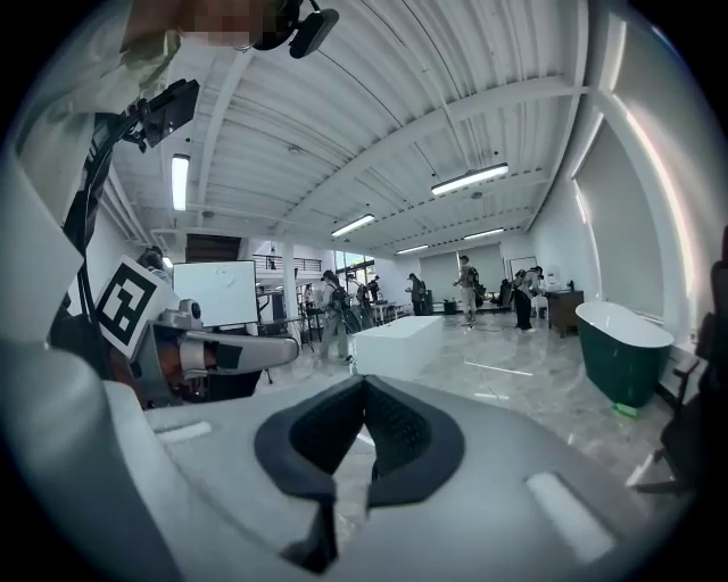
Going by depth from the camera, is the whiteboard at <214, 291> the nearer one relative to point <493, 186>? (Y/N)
Y
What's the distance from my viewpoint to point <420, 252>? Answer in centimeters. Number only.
540.1
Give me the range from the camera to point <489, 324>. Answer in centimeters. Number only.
385.7
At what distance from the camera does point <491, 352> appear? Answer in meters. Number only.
2.153
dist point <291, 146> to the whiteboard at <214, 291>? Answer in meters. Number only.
2.133
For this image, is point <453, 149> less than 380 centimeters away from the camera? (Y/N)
Y
